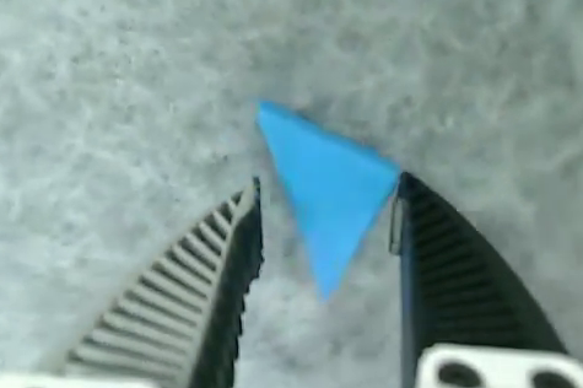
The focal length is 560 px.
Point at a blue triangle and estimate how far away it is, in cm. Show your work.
Pixel: (325, 176)
Edges: (290, 201), (395, 163)
Span in pixels = sqrt((395 - 290)**2 + (201 - 163)**2) = 112 px
Actual span ~ 2.4 cm
Distance from the camera = focal length * actual span / span in pixels = 560 * 2.4 / 112 = 12.0 cm
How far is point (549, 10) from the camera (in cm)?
10.9
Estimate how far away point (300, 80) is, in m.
0.113
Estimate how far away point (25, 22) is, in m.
0.108
